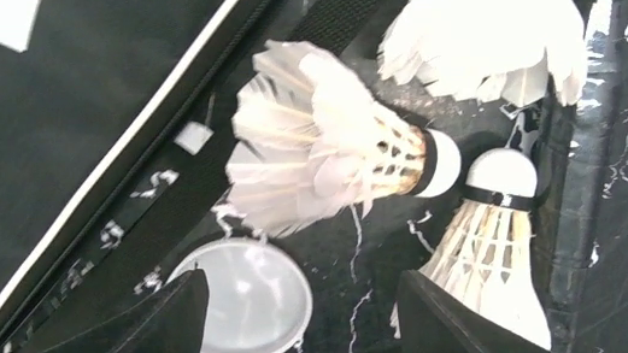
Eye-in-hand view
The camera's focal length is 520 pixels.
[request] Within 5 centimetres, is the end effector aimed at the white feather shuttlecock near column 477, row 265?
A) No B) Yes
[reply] A) No
